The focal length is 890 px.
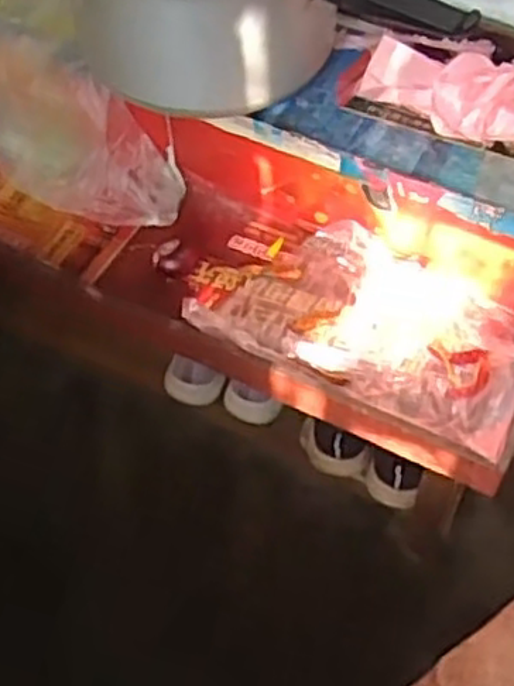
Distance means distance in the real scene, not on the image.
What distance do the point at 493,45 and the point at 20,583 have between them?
91.4 cm

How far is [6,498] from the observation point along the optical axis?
1276 mm

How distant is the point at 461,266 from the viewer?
2.893 ft

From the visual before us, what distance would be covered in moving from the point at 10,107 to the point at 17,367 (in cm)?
44.9

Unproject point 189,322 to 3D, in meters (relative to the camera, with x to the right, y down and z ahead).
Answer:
(-0.064, -0.022, 0.867)

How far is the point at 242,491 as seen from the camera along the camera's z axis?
1.317 meters

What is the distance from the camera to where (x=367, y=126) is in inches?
33.17

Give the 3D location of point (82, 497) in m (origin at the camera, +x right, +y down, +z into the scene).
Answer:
(-0.240, 0.207, 1.291)

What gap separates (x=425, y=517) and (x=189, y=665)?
1.222 feet

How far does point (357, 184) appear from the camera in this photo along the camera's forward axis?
0.851 metres

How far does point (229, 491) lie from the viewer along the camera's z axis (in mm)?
1314

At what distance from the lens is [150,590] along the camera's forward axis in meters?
1.281

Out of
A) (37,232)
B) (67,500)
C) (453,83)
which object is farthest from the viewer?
(67,500)

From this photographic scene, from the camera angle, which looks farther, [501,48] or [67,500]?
[67,500]

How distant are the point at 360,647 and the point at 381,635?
3.2 centimetres

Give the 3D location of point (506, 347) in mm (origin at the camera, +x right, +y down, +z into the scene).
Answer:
(239, 3, 853)

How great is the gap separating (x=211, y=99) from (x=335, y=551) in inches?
28.79

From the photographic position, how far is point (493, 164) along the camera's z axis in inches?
31.75

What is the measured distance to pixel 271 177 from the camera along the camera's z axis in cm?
90.9

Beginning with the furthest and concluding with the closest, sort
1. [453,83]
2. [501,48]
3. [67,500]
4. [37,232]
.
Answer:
[67,500], [37,232], [501,48], [453,83]

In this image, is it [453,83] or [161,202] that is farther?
[161,202]

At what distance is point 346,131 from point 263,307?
0.193 metres
